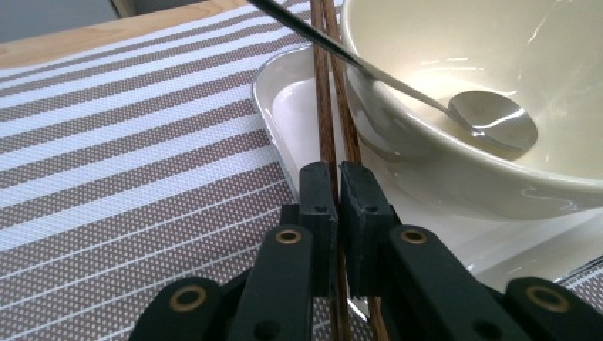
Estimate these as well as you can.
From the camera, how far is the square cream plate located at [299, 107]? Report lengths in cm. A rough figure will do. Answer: 17 cm.
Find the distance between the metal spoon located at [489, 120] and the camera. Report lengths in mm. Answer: 151 mm.
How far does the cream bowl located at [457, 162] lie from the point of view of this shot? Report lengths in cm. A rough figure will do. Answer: 8 cm.
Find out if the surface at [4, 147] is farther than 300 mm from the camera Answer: No.
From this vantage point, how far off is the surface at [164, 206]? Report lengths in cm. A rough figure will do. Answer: 14 cm.
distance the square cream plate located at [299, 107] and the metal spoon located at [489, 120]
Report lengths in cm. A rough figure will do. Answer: 10 cm.
